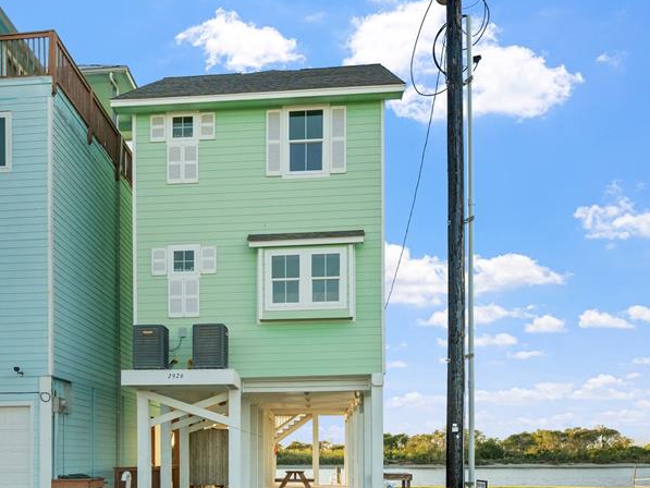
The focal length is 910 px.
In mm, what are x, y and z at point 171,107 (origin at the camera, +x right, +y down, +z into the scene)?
(-3341, -2967, 19674)

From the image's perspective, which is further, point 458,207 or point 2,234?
point 2,234

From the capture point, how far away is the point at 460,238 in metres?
13.2

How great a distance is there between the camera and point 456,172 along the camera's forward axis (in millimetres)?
13253

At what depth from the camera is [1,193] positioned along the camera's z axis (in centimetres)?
1812

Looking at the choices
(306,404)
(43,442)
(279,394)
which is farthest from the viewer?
(306,404)

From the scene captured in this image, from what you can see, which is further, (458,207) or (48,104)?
(48,104)

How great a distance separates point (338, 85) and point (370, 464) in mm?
8147

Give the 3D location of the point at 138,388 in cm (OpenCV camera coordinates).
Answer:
(-383, 297, 1832)

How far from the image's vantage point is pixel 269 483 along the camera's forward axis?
2698cm

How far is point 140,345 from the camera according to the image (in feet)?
58.6

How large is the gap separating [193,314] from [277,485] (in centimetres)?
1159

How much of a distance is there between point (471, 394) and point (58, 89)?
35.8ft

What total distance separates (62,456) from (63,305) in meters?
3.10

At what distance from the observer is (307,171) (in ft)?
64.0

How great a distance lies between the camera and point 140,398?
59.7 feet

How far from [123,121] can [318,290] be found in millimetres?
9746

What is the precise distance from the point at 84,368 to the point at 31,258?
132 inches

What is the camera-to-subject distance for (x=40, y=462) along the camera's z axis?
17173 mm

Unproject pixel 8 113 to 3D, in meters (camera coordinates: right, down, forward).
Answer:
(-6.49, -2.67, 18.32)

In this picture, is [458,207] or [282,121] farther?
[282,121]

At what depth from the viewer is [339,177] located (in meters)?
19.4

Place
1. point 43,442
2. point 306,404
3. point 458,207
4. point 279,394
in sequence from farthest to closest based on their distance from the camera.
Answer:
point 306,404 > point 279,394 > point 43,442 > point 458,207
